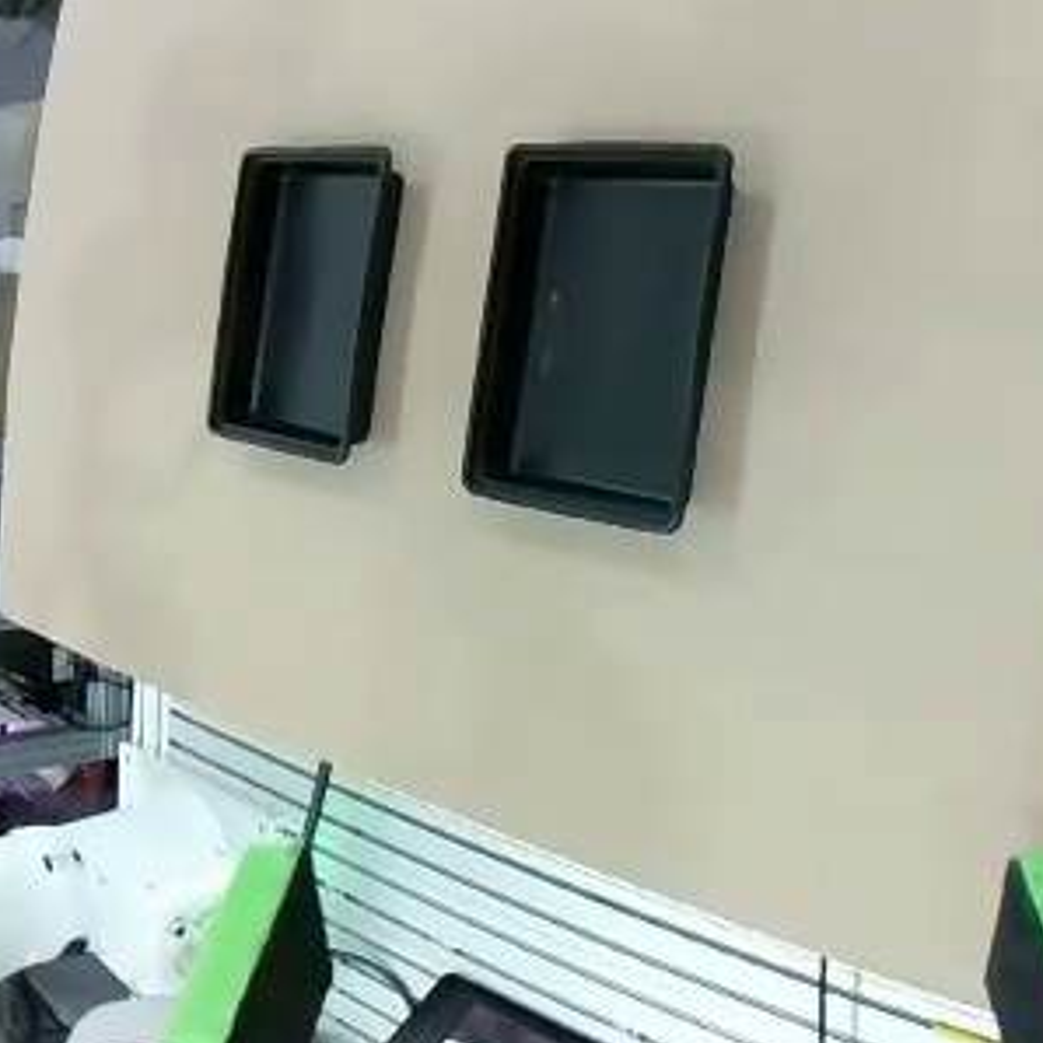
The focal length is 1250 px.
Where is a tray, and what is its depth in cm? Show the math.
Pixel: (614, 232)
Edges: (571, 516), (623, 148)
Apparent size = √((623 - 571)² + (516 - 148)²) = 372 px
Physical size ≈ 19.0 cm
Depth = focal length · physical size / apparent size = 1250 · 19.0 / 372 = 63.8 cm
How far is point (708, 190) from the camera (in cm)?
61.6
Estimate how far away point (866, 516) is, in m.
0.575
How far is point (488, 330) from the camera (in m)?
0.662
